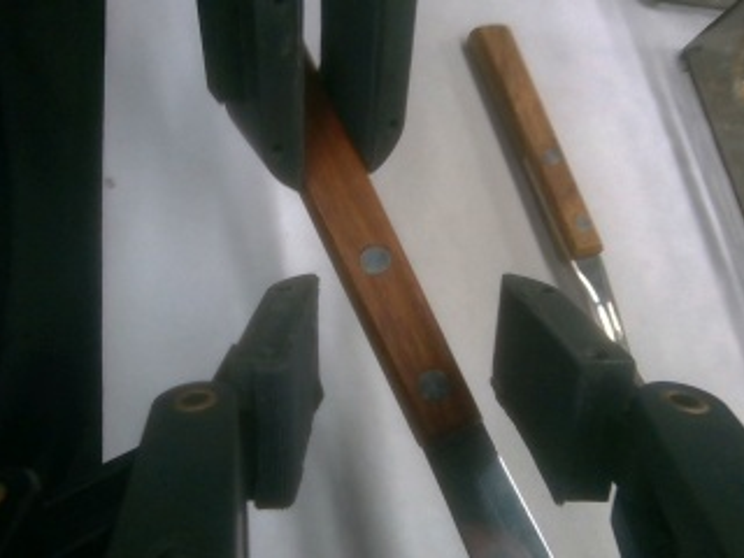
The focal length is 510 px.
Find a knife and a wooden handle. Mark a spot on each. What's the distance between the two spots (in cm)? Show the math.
Knife: at (494, 521), depth ≈ 9.7 cm
Wooden handle: at (494, 52), depth ≈ 19.0 cm
Difference in the image plane ≈ 13.5 cm
Depth difference = 19.0 - 9.7 = 9.3 cm
Distance = √(difference in the image plane² + depth difference²) = √(13.5² + 9.3²) = 16.4 cm
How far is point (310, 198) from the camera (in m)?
0.105
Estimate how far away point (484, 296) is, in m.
0.167
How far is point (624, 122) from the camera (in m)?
0.214
